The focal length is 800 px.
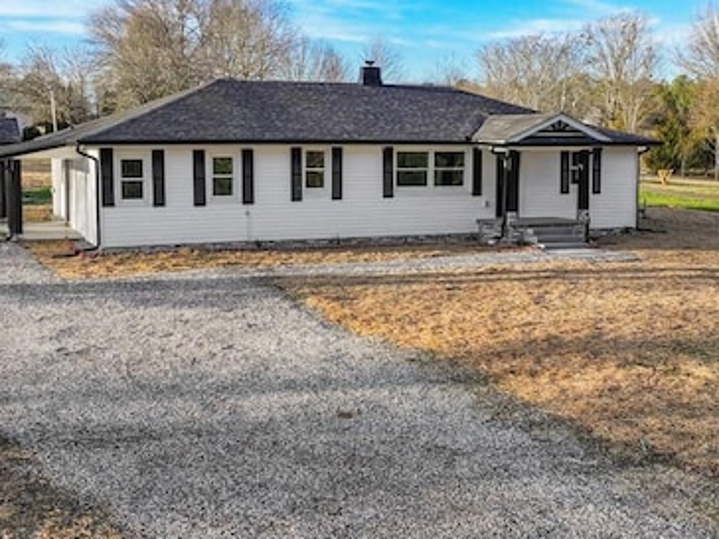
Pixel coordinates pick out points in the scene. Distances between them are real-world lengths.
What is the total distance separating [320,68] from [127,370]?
4854 centimetres

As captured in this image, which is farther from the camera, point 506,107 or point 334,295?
point 506,107

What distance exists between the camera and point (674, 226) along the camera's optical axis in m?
21.7

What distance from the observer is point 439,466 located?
19.5 feet

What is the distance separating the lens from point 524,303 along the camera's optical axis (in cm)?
1189

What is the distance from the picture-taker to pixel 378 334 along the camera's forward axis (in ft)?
32.9

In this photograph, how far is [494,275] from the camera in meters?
14.3

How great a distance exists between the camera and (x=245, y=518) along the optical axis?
5.08 m

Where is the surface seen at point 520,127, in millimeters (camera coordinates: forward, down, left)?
(17688, -3153, -3560)

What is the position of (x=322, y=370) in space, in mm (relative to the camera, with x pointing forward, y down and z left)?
(8465, 1047, 382)

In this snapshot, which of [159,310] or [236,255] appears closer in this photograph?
[159,310]

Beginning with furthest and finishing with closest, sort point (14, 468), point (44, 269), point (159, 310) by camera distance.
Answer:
point (44, 269)
point (159, 310)
point (14, 468)

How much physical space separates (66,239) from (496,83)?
46.5 meters

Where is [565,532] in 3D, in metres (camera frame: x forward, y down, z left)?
(4.94, 1.58, -1.25)

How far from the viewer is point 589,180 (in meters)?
19.4

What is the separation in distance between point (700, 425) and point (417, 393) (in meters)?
2.47

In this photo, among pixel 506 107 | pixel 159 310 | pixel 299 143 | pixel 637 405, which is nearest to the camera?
pixel 637 405

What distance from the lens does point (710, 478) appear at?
575 centimetres

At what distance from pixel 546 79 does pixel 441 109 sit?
3872cm

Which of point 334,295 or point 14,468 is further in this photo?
point 334,295

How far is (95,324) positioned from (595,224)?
1345 centimetres

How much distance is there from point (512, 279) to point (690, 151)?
120 feet

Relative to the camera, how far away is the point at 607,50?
50.3 m
